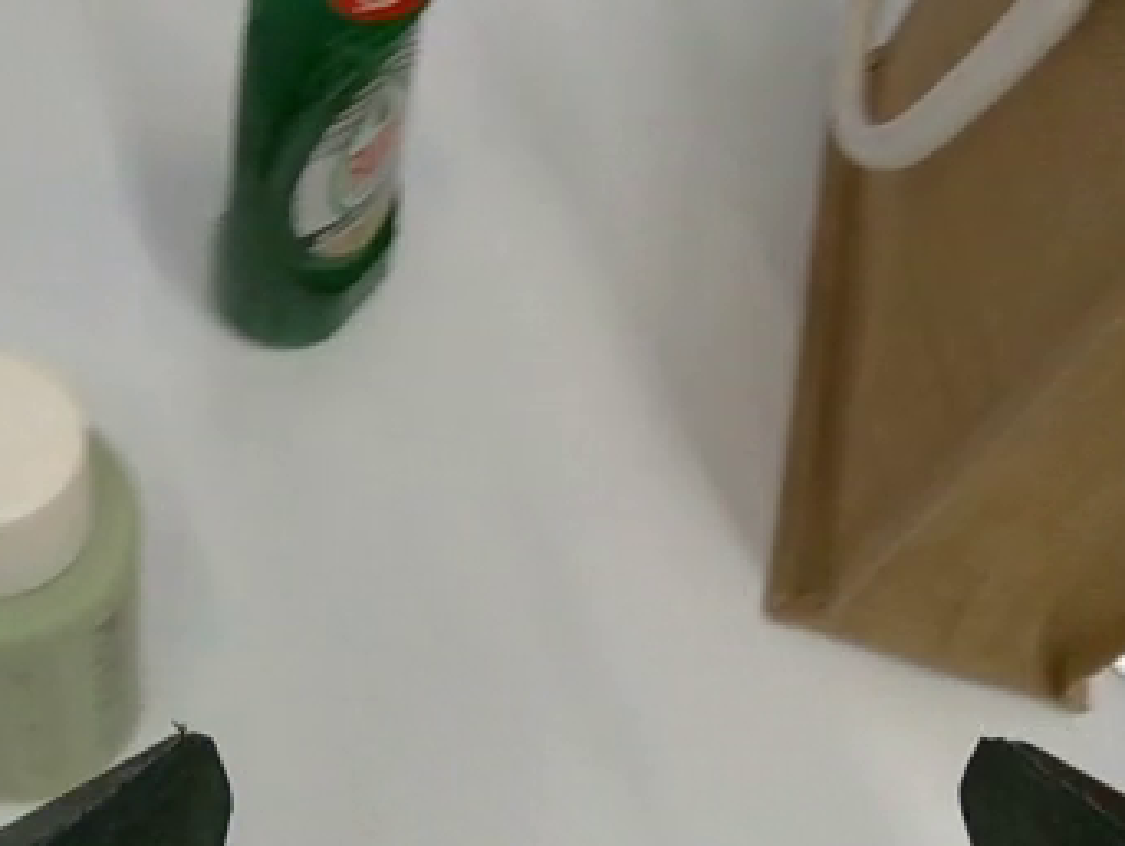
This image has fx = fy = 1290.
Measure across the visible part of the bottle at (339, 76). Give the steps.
True size ~ 5.2 cm
Edge pixels: (244, 62), (407, 87)
Apparent size = sqrt((407 - 244)**2 + (87 - 62)**2) = 165 px
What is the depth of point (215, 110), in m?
0.53
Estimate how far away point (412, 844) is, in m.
0.42
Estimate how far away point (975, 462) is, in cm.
40.9
